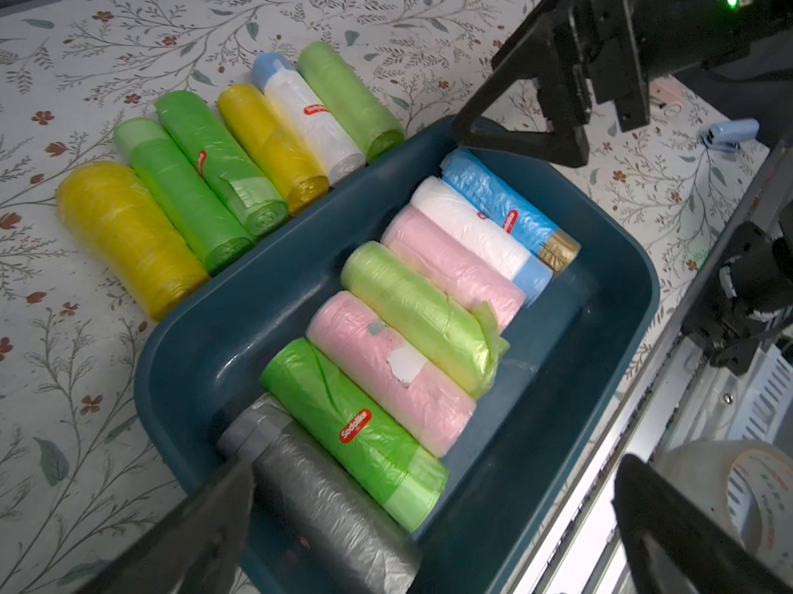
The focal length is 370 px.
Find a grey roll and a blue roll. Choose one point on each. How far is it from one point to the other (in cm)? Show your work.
Grey roll: pixel (314, 494), depth ≈ 22.8 cm
Blue roll: pixel (502, 206), depth ≈ 35.0 cm
Difference across the image ≈ 23.4 cm
Depth difference = 35.0 - 22.8 = 12.2 cm
Distance = √(difference across the image² + depth difference²) = √(23.4² + 12.2²) = 26.4 cm
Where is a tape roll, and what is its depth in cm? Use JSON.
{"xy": [755, 505], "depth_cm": 31.7}
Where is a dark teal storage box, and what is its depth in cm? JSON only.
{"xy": [638, 279], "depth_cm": 32.4}
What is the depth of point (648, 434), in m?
0.334
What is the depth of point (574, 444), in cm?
24.1
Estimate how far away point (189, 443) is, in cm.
21.7
